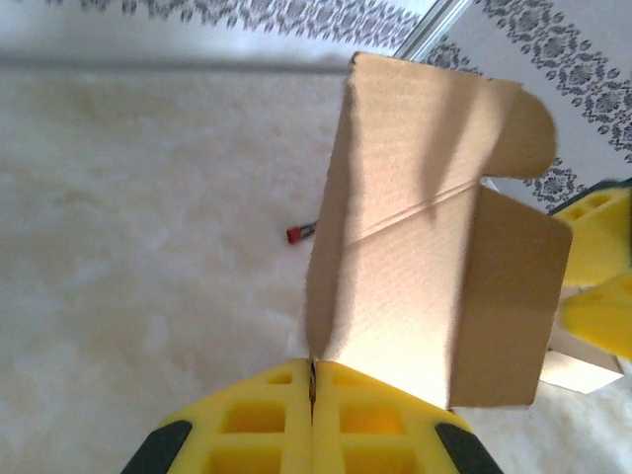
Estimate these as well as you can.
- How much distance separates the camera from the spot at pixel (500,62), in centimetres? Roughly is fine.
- 66 centimetres
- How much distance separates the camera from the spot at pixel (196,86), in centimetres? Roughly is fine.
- 39 centimetres
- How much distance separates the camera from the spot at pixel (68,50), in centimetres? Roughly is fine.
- 33 centimetres
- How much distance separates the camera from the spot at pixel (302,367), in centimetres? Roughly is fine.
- 9 centimetres
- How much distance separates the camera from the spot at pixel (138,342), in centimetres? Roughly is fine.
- 23 centimetres
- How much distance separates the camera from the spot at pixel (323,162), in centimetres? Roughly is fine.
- 44 centimetres
